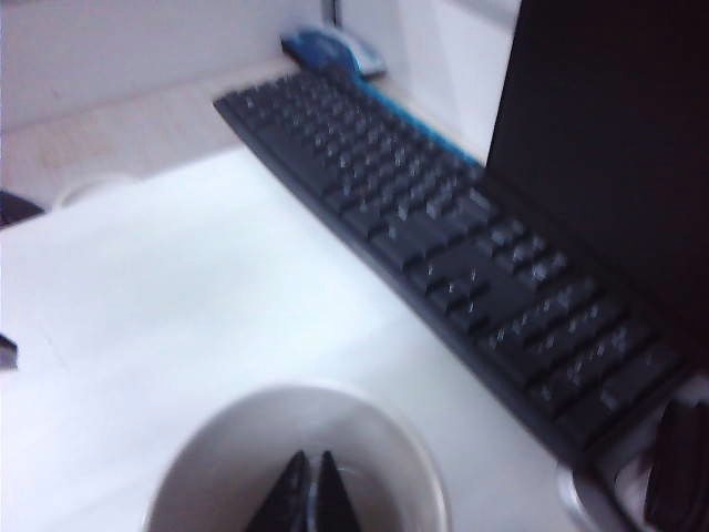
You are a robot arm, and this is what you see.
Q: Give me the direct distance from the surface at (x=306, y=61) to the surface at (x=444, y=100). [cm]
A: 19.9 cm
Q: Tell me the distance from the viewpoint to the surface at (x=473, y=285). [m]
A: 0.321 m
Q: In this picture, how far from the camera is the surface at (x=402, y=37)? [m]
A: 0.599 m
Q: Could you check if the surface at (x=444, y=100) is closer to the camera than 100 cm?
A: Yes
